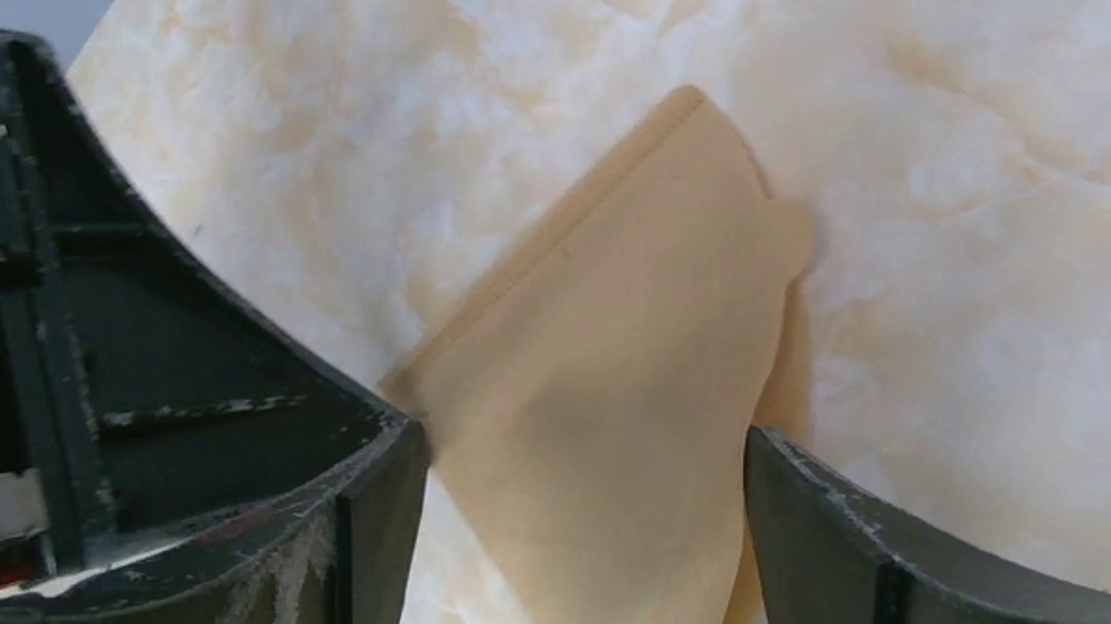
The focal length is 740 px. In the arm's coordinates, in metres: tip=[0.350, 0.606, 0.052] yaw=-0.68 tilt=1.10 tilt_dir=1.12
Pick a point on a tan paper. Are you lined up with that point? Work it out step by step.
Tan paper: pixel (589, 391)
Going straight down, the gripper lands at: (633, 446)
Gap right in the image ≈ -0.011 m
Gap up in the image ≈ 0.014 m
Image right, in the arm's axes = (cos(yaw), sin(yaw)) = (cos(-0.68), sin(-0.68)) = (0.778, -0.629)
Image up, in the arm's axes = (-sin(yaw), cos(yaw)) = (0.629, 0.778)
Move = gap right · image right + gap up · image up = -0.011 · (0.778, -0.629) + 0.014 · (0.629, 0.778) = (0.000, 0.018) m
New position = tip + move = (0.350, 0.606) + (0.000, 0.018) = (0.350, 0.624) m
Distance to move = √(0.000² + 0.018²) = 0.018 m
Lined up (within 0.02 m)? 0.018 < 0.02, so yes
